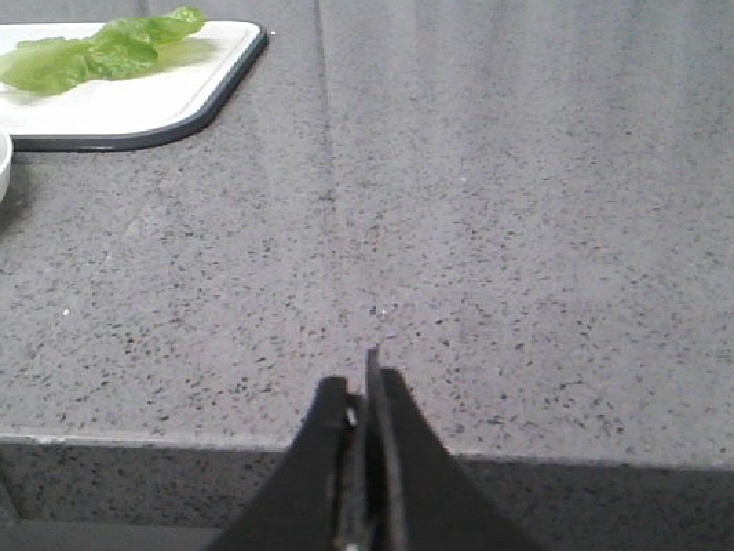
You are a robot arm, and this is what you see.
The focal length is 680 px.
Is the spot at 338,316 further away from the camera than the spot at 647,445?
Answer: yes
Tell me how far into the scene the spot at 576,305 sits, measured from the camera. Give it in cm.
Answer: Estimated at 24.2 cm.
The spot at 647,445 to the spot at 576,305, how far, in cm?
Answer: It comes to 6.2 cm.
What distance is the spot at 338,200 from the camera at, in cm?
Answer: About 31.2 cm.
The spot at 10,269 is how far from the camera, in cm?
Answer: The depth is 27.3 cm.
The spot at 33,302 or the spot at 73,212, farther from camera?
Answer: That's the spot at 73,212.
